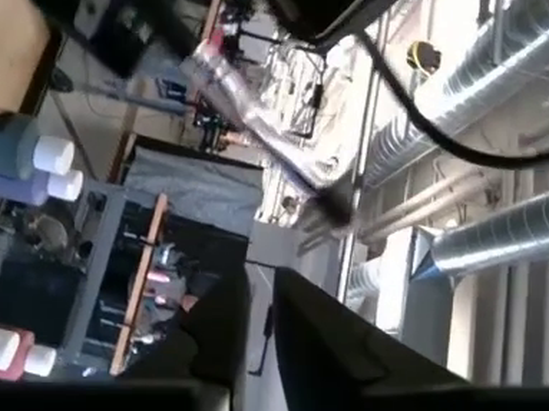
Q1. Report the depth value at the spot at pixel (437, 338). Use meters.
A1. 3.40

Q2. Report the depth value at the spot at pixel (189, 155). Use meters.
A2. 5.43

Q3. Report the depth value at the spot at pixel (45, 285). Use meters.
A3. 2.67

Q4. Report the depth value at the spot at pixel (390, 322). Use meters.
A4. 3.54

Q5. Report the depth value at the spot at pixel (138, 198). Use meters.
A5. 3.34

